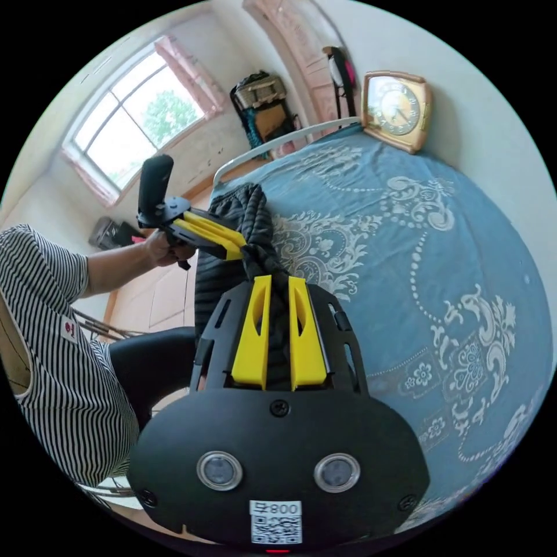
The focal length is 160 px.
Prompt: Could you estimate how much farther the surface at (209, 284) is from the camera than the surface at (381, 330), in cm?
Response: 14.1

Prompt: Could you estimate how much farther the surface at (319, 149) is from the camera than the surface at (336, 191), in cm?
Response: 17.8

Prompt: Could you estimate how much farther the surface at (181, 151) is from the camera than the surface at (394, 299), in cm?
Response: 173.7

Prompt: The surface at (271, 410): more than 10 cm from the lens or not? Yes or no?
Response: no

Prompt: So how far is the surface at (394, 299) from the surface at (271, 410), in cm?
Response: 33.4

